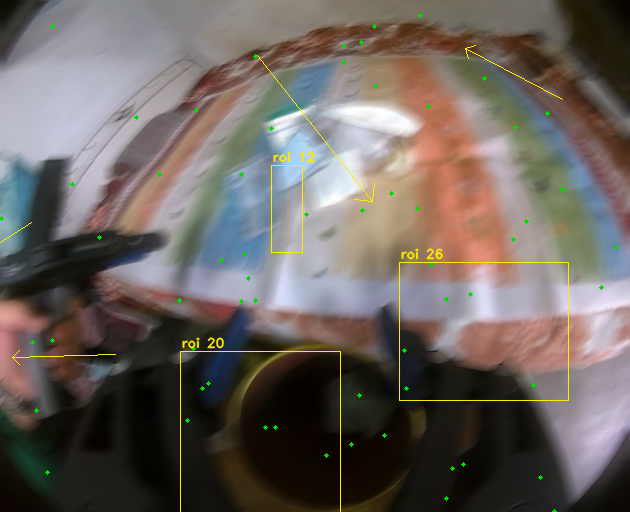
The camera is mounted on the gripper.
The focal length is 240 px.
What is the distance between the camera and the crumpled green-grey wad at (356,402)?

0.402 meters

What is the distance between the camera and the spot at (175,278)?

0.360 meters

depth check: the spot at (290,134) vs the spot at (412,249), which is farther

the spot at (290,134)

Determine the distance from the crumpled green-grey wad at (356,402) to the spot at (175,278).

0.406 meters

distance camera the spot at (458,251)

0.234 meters

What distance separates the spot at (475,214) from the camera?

0.253 meters

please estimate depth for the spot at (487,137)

0.309 meters

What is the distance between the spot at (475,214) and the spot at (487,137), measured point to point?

0.193 meters

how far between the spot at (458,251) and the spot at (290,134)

0.295 meters

